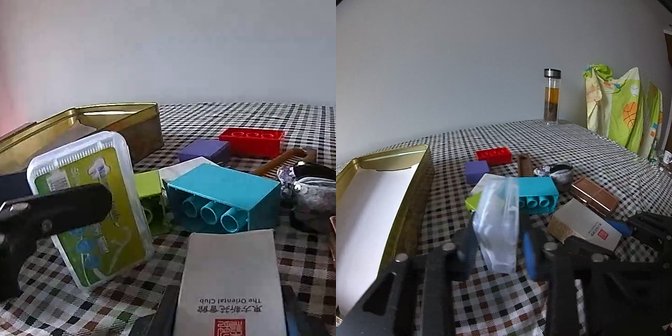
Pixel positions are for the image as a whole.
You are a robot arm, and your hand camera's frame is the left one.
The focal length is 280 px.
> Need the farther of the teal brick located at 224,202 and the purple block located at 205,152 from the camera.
The purple block
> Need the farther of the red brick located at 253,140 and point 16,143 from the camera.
Point 16,143
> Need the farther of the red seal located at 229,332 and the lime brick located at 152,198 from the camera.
The lime brick
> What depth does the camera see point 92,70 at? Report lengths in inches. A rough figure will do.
26 inches
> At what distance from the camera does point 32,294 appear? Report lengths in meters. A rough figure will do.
0.15 meters
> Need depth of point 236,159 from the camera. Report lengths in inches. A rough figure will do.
11 inches
